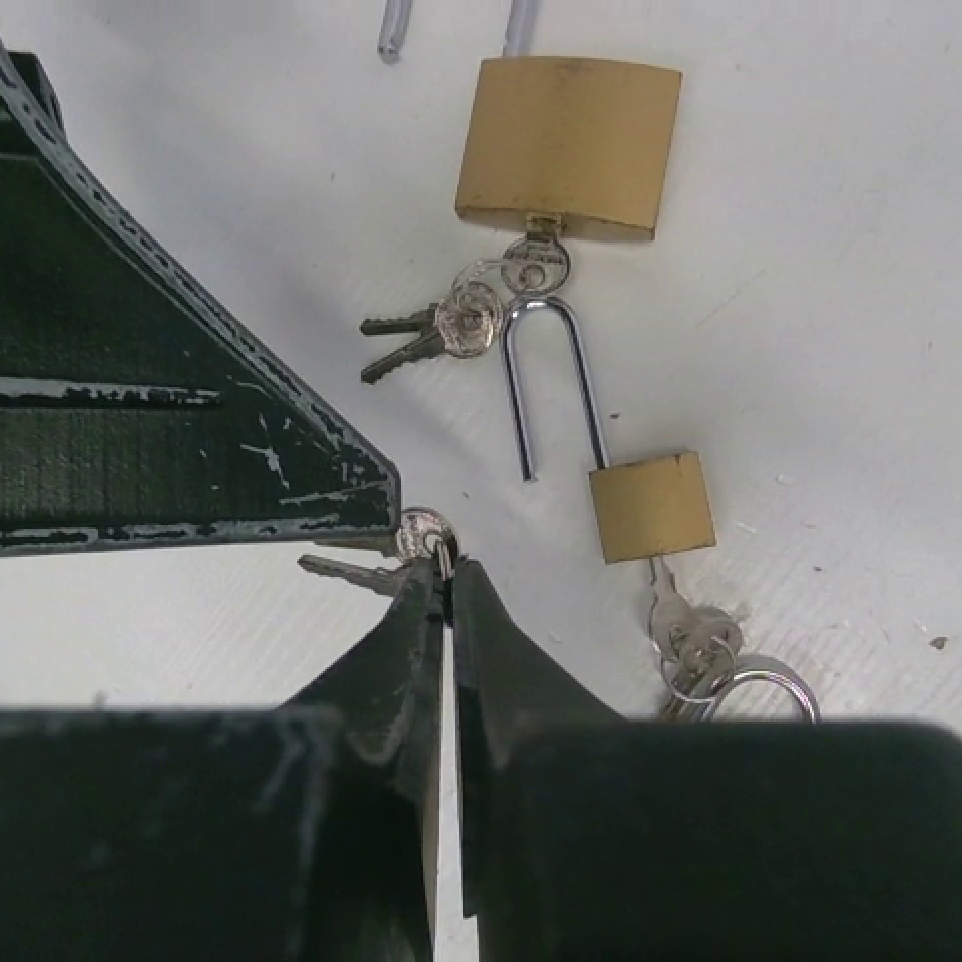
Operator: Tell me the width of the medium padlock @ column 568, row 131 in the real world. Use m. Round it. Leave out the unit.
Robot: 0.06
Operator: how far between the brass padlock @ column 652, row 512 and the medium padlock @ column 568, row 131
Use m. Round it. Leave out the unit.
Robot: 0.11
